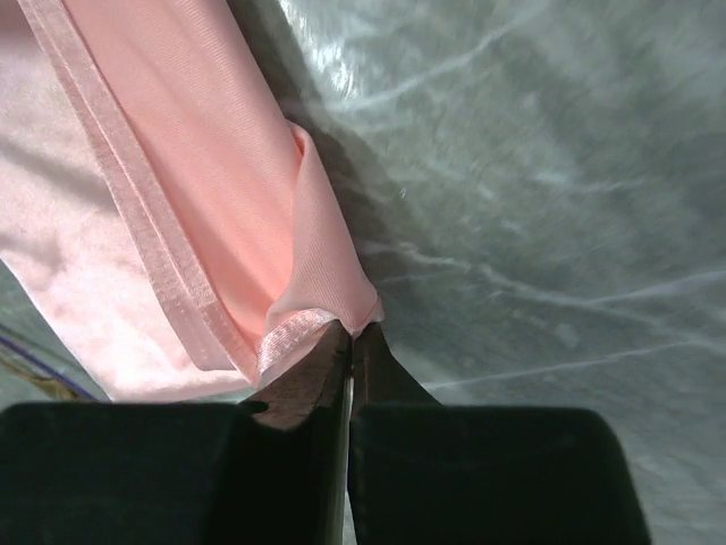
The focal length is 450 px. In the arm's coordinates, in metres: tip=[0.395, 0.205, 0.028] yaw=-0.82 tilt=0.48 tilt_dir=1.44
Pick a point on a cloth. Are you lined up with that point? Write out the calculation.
Cloth: at (175, 235)
Where the gripper would land: (364, 311)
Error right in the image: about -0.064 m
Error up in the image: about 0.025 m
Image right, in the arm's axes = (cos(yaw), sin(yaw)) = (cos(-0.82), sin(-0.82)) = (0.682, -0.731)
Image up, in the arm's axes = (-sin(yaw), cos(yaw)) = (0.731, 0.682)
Move = error right * image right + error up * image up = -0.064 * (0.682, -0.731) + 0.025 * (0.731, 0.682) = (-0.025, 0.064) m
Goal = tip + move = (0.395, 0.205) + (-0.025, 0.064) = (0.370, 0.269) m
Distance to move = sqrt((-0.025)^2 + 0.064^2) = 0.069 m
Lined up (within 0.02 m)? 0.069 >= 0.02, so no
